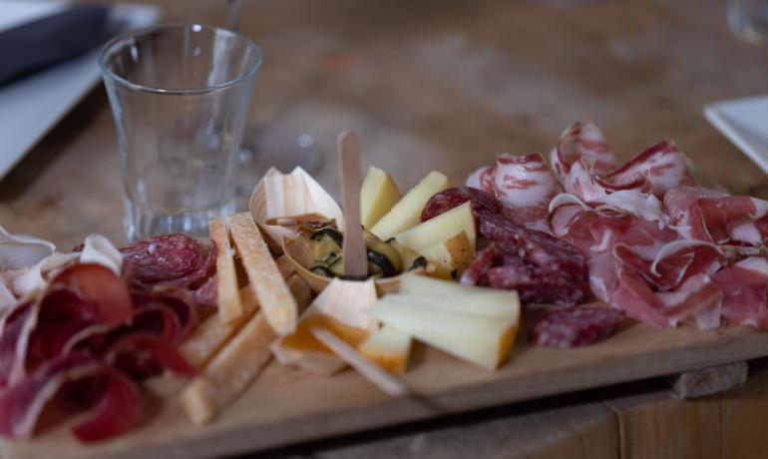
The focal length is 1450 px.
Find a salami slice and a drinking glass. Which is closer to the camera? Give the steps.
Salami slice: at (576, 326), depth ≈ 53.6 cm
Drinking glass: at (178, 122), depth ≈ 69.2 cm
Compare the depths: 53.6 < 69.2
Closer: salami slice
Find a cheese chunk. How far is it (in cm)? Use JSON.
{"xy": [455, 328], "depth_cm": 52.3}
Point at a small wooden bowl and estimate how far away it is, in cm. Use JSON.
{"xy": [318, 280], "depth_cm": 55.7}
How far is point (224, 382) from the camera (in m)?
0.511
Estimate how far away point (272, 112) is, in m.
0.874
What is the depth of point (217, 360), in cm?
51.9
